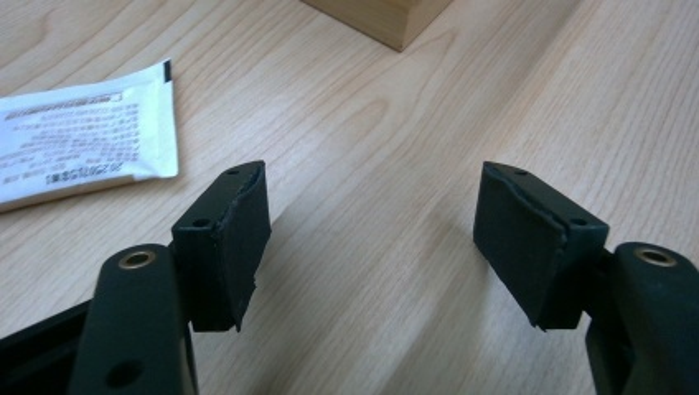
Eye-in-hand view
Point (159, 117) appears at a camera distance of 11 centimetres.
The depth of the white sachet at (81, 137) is 11 centimetres.
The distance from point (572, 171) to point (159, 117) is 14 centimetres.
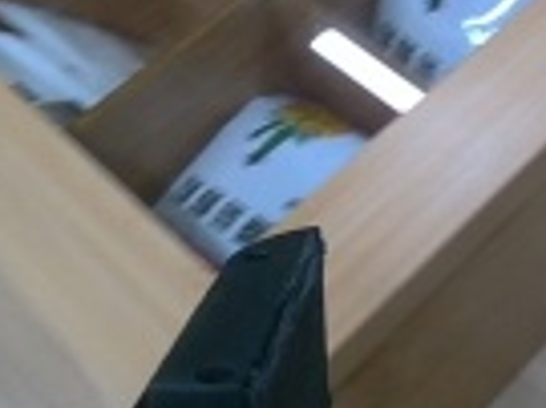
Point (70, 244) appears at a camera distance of 16 centimetres.
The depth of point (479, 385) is 19 centimetres.
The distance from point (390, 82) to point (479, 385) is 7 centimetres.
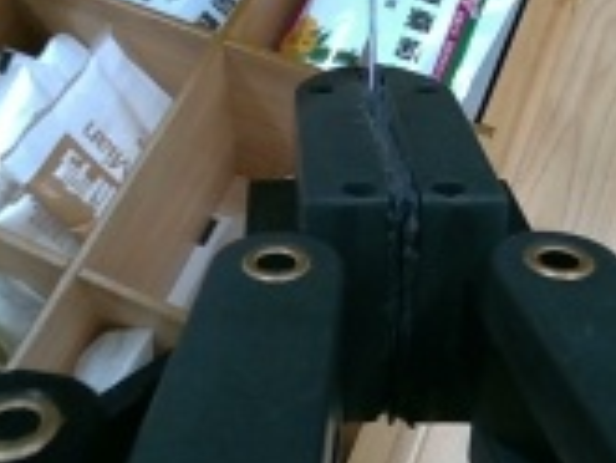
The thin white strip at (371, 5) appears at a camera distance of 22 centimetres.
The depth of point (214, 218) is 23 centimetres.
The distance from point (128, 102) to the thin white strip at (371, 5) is 7 centimetres.
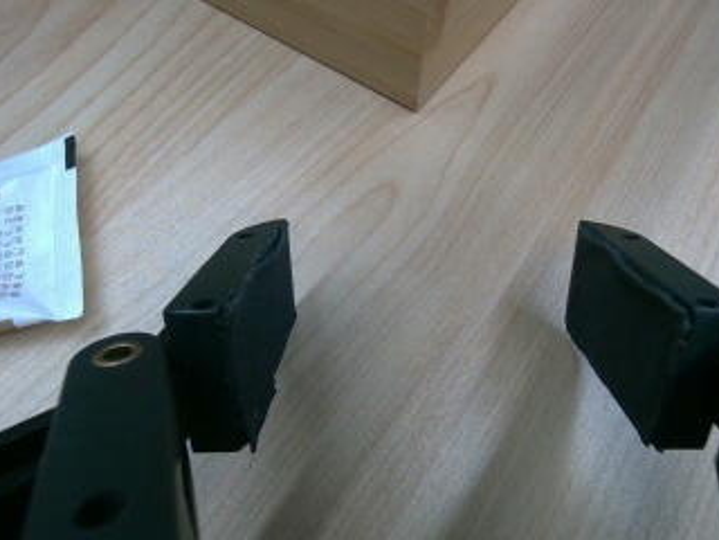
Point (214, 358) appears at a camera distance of 6 centimetres.
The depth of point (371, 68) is 13 centimetres.
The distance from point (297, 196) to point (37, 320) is 6 centimetres.
